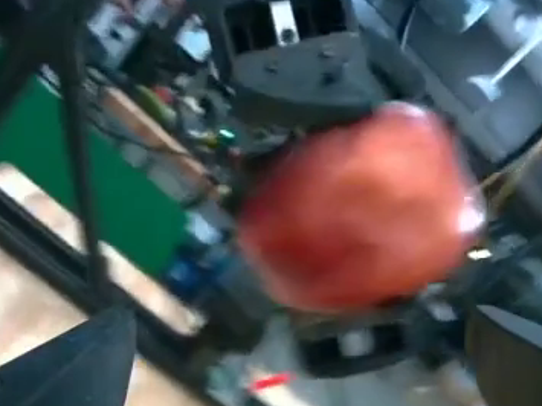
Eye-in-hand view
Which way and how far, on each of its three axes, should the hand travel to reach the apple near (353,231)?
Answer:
0.015 metres right, then 0.009 metres up, then 0.043 metres forward
